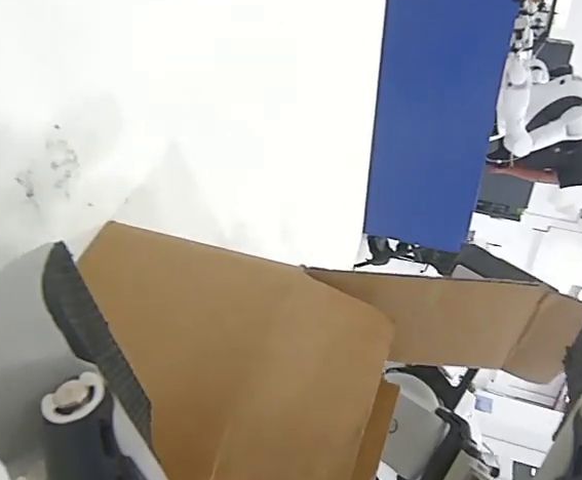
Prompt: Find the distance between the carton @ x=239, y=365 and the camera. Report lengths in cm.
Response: 16.1 cm.

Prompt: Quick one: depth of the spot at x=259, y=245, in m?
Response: 0.325 m.

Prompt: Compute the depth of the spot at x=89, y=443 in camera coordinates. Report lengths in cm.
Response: 7.2 cm.

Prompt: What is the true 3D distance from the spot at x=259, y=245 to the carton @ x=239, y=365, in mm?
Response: 168 mm.

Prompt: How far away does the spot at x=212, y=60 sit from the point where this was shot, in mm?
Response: 232 mm.

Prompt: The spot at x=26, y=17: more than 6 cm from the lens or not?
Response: Yep.

